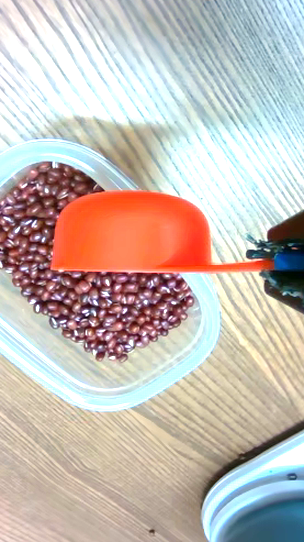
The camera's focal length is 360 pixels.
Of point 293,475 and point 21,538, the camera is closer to point 293,475.
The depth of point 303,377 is 324 millimeters.
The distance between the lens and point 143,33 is 202 millimeters.
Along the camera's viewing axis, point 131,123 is 224 millimeters out.
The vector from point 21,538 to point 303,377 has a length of 356 millimeters.
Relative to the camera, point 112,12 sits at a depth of 196 millimeters.
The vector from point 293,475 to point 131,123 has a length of 342 millimeters.
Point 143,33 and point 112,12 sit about 21 millimeters from each other.
